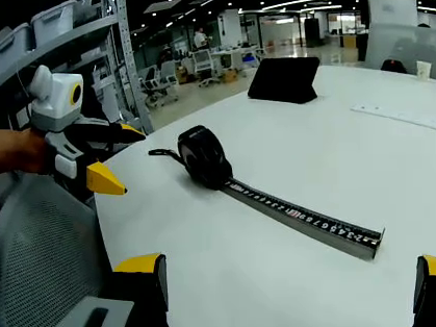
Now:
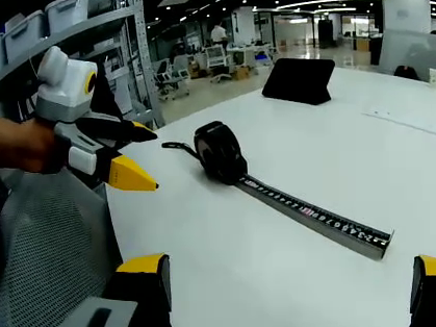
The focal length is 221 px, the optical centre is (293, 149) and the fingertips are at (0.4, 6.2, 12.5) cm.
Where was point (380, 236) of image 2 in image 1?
[370, 235]
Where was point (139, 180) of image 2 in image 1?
[111, 185]
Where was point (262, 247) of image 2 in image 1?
[249, 251]
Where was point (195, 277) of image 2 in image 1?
[184, 281]
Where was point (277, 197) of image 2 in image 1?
[263, 200]
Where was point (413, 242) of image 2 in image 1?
[405, 239]
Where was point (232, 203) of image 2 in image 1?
[218, 207]
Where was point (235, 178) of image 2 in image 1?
[220, 182]
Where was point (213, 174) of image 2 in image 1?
[198, 179]
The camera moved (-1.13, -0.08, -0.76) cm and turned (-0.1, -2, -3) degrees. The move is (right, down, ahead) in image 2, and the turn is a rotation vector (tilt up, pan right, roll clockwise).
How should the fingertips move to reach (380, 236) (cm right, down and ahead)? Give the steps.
Match in image 1: (370, 235)
Lens distortion: too large to triangulate
Depth ≈ 20.6 cm
Right of the camera ≈ 9.1 cm
Down from the camera ≈ 9.0 cm
Offset = (right, down, depth) − fingertips = (9.1, 9.0, 20.6) − (0.4, 6.2, 12.5) = (8.7, 2.8, 8.1) cm
Would closing now pinch that exact spot? no
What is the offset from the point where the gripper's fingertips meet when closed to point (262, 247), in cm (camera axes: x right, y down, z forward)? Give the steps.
Match in image 1: (249, 251)
Lens distortion: too large to triangulate
Depth ≈ 22.2 cm
Right of the camera ≈ -3.3 cm
Down from the camera ≈ 10.6 cm
Offset = (right, down, depth) − fingertips = (-3.3, 10.6, 22.2) − (0.4, 6.2, 12.5) = (-3.7, 4.4, 9.7) cm
Would closing now pinch that exact spot? no
